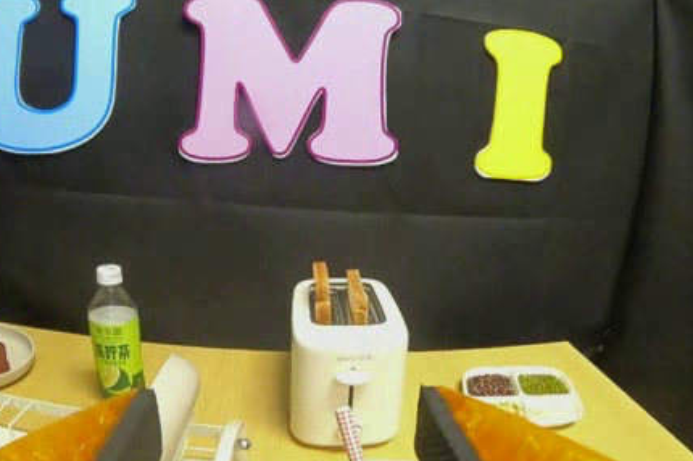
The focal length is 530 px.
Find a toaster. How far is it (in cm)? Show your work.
Position in the image: (345, 353)
Endpoints: (290, 361), (403, 364)
Span in the image = √((403 - 290)² + (364 - 361)²) = 113 px
True span ≈ 11.2 cm
Depth = focal length × true span / span in the image = 530 × 11.2 / 113 = 52.5 cm
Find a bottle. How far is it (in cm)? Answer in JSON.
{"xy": [116, 316], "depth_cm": 54.4}
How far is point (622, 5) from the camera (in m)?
0.849
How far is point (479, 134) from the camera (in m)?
0.846
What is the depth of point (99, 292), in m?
0.552
